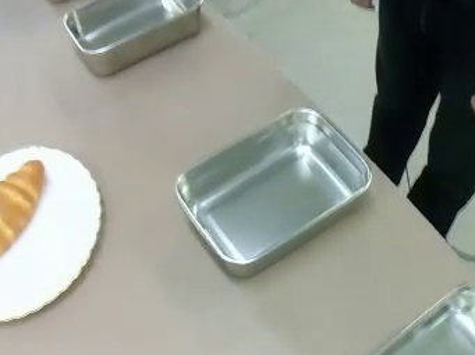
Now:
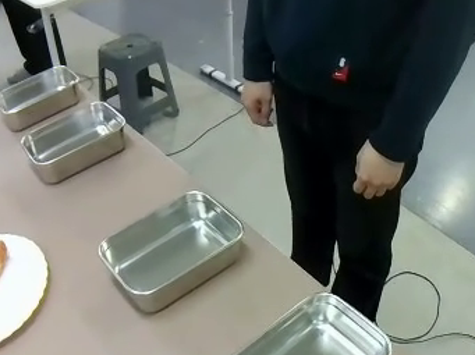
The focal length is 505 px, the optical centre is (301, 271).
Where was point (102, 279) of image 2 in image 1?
[175, 218]
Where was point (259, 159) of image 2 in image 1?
[326, 30]
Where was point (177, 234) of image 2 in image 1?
[274, 162]
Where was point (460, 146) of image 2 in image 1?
out of view
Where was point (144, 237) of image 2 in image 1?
[233, 167]
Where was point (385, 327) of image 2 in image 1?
[453, 239]
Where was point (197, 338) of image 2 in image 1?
[304, 318]
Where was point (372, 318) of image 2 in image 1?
[445, 232]
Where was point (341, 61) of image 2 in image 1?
out of view
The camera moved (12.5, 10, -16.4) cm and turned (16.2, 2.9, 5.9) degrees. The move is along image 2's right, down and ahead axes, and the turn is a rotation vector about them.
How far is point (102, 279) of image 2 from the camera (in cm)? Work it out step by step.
In image 1: (175, 218)
Lens distortion: too large to triangulate
Estimated depth ≈ 69.0 cm
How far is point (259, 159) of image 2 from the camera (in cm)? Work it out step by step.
In image 1: (326, 30)
Lens distortion: too large to triangulate
Estimated depth ≈ 232.1 cm
